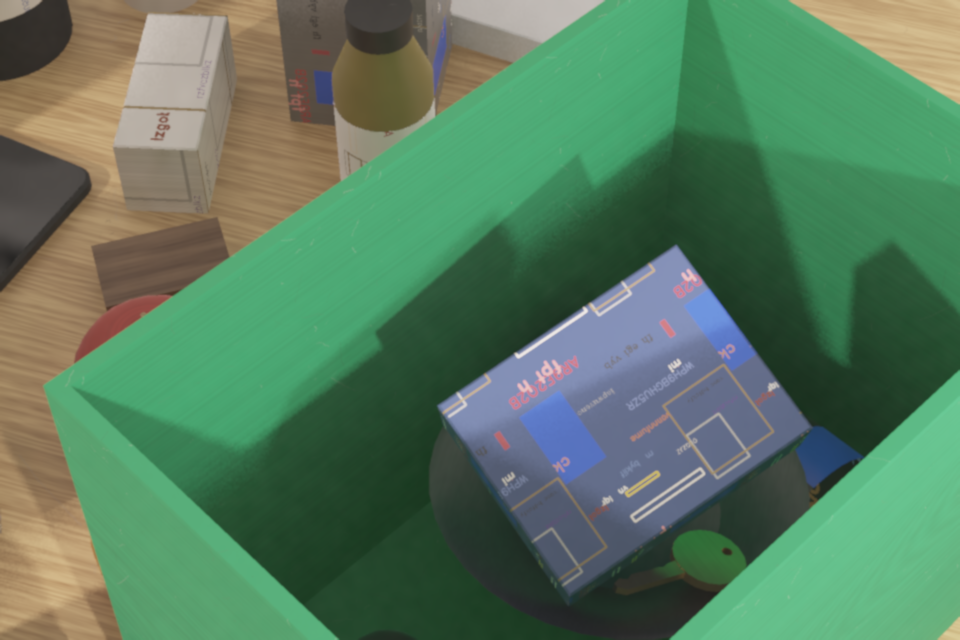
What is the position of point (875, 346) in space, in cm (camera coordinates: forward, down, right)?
(74.5, 1.1, 16.0)

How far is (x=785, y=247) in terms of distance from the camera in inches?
29.62

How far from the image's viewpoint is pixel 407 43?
81.3cm

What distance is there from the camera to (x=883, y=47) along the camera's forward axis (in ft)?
3.22

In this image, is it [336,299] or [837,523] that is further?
[336,299]

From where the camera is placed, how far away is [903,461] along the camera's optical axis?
0.56m

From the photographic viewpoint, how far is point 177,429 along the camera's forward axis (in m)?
0.62

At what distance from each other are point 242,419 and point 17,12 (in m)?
0.38

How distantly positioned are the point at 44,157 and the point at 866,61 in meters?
0.45

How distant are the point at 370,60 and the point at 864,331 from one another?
0.807 feet

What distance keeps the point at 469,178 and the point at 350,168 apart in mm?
205

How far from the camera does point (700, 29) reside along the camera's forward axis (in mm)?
713

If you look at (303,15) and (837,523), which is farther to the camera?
(303,15)

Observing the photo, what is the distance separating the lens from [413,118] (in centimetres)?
83.5

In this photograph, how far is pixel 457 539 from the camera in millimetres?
657

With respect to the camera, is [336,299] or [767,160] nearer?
[336,299]

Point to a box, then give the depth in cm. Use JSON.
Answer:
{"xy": [176, 113], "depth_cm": 88.8}

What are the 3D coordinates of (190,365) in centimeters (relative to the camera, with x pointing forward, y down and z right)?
(60.6, 1.5, -9.5)
